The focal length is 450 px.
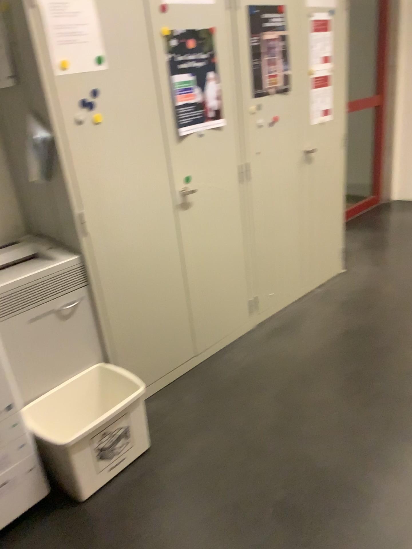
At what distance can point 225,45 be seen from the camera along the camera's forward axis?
2.14 m

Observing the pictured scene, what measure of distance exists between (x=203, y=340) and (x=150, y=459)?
75 cm

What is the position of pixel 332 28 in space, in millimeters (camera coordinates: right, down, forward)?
(771, -1456, 2744)

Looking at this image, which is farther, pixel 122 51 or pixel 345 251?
pixel 345 251

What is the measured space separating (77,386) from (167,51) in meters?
1.47

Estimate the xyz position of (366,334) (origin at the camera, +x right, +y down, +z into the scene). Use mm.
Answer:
(915, 373, 2564)

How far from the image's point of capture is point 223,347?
2.58 metres

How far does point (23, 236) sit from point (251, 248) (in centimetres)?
122

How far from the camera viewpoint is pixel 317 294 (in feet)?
10.1

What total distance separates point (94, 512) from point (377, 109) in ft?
14.3

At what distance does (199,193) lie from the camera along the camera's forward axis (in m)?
2.23

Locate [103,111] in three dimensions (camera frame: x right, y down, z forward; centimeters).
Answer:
(-40, -61, 177)

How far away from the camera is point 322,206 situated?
120 inches

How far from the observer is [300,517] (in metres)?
1.55

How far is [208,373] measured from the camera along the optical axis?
7.81ft

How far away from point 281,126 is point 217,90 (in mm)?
564

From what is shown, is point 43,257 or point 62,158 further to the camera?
point 43,257

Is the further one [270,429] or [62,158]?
[270,429]

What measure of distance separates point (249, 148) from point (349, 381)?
130 cm

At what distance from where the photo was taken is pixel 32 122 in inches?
67.1

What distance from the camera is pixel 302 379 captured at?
7.36 ft

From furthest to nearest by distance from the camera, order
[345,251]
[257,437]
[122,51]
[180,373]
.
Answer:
[345,251], [180,373], [257,437], [122,51]

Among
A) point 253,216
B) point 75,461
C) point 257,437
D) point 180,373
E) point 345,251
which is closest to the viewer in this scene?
point 75,461
